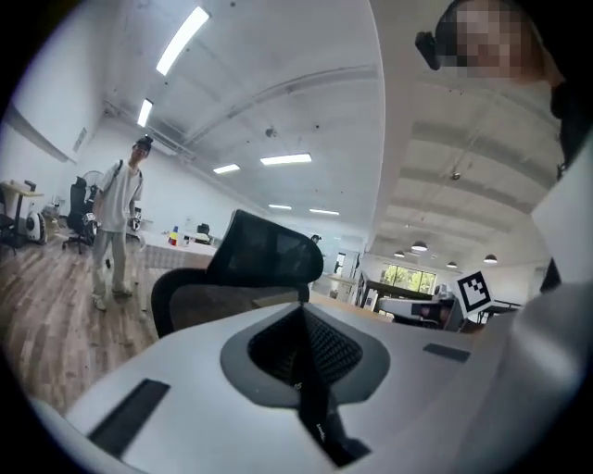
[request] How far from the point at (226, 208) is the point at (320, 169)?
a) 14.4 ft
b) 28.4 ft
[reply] a
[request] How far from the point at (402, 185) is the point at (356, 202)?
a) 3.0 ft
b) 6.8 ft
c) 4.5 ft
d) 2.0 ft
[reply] b
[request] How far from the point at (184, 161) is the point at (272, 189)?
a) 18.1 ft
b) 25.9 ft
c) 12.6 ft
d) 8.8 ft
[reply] c
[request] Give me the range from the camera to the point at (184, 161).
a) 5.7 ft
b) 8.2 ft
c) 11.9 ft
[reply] c
